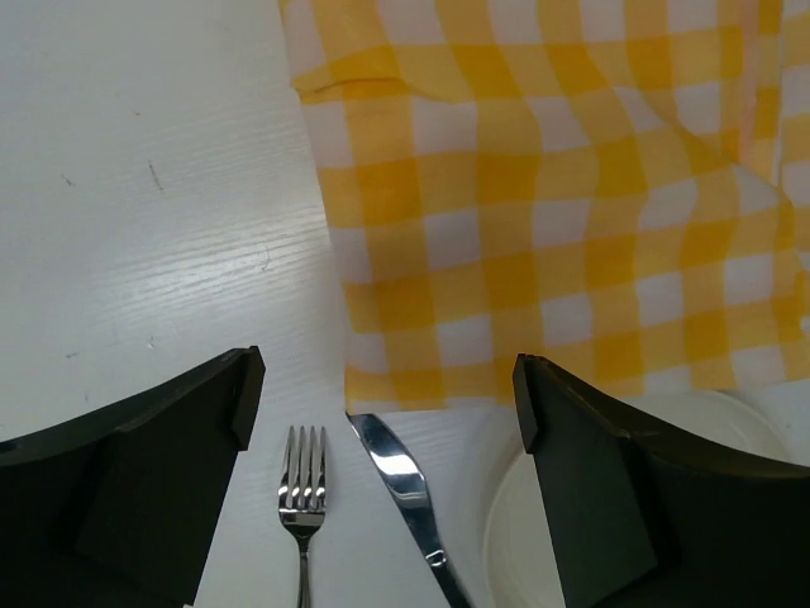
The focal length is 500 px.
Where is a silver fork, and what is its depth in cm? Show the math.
Pixel: (301, 497)
Edges: (280, 517), (324, 517)
Size in the image = 324 − 280 = 44 px
Real size ≈ 2.6 cm
Distance from the camera = focal length × real size ÷ size in the image = 500 × 2.6 ÷ 44 = 29.5 cm
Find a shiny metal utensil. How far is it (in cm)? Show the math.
Pixel: (392, 459)
Edges: (401, 514), (429, 499)
Size in the image = √((429 − 401)² + (514 − 499)²) = 32 px
Real size ≈ 2.0 cm
Distance from the camera = focal length × real size ÷ size in the image = 500 × 2.0 ÷ 32 = 31.2 cm
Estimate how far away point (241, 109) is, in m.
0.252
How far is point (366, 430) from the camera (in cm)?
29.2
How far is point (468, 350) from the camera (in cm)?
24.3
